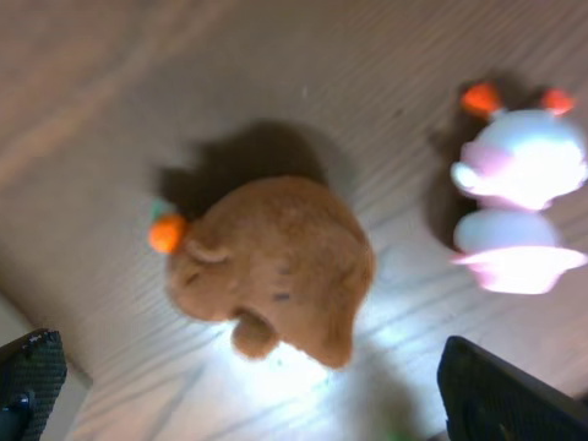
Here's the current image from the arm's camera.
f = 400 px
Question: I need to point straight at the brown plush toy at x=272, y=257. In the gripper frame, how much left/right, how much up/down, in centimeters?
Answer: Go 1.2 centimeters right and 2.8 centimeters down.

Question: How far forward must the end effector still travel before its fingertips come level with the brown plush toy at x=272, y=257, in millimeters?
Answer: 98 millimeters from the fingertips.

